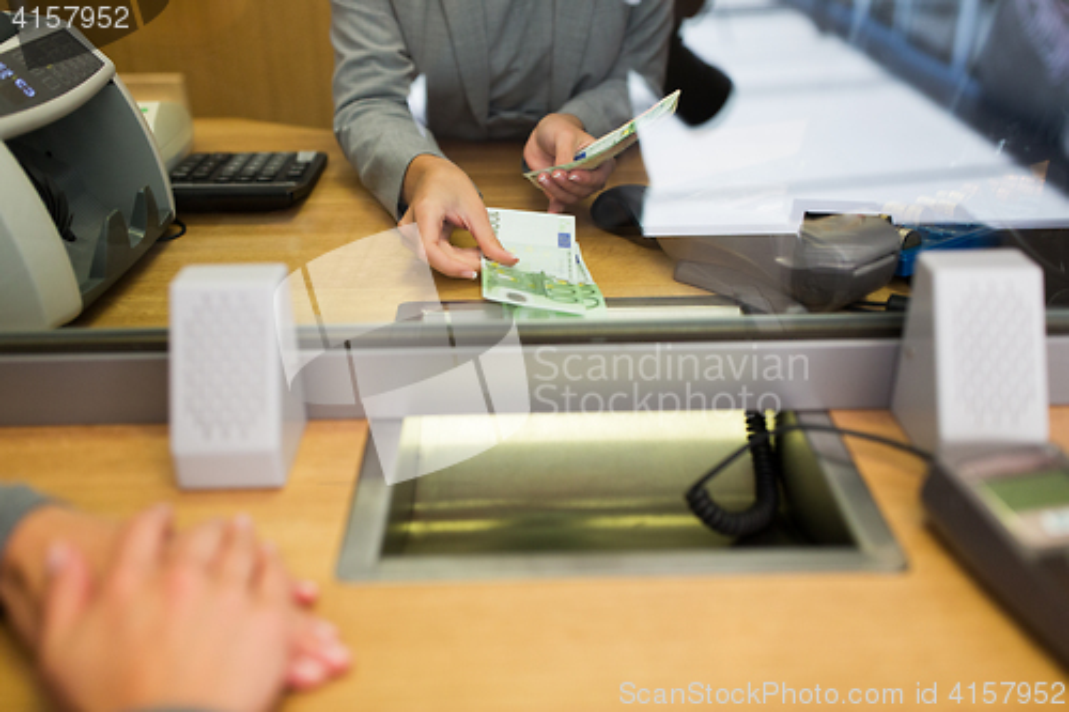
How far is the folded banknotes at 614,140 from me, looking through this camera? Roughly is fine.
0.75 meters
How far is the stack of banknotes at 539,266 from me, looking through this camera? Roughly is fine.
0.72 meters
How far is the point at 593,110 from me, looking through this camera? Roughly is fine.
0.84 meters
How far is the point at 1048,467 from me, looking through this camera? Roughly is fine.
0.51 meters
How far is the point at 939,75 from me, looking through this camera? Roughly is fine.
0.86 meters
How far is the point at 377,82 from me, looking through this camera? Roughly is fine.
0.90 meters
